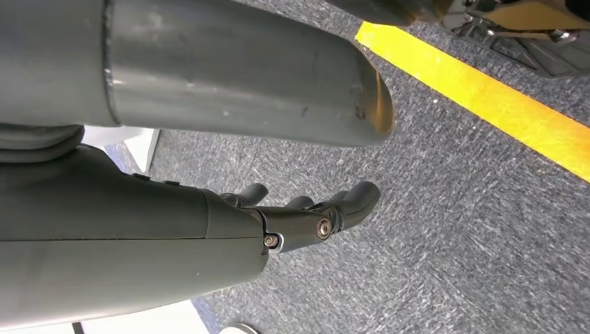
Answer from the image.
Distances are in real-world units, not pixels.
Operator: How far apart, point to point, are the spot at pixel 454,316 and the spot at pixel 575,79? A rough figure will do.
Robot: About 41 cm
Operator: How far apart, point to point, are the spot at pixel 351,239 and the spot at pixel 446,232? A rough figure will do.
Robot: About 20 cm
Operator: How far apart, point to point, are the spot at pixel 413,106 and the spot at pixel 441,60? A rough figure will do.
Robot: About 9 cm
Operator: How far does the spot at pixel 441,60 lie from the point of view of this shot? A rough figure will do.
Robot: About 50 cm
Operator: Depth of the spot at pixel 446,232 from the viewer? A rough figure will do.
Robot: About 53 cm
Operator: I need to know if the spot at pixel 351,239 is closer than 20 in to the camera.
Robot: No
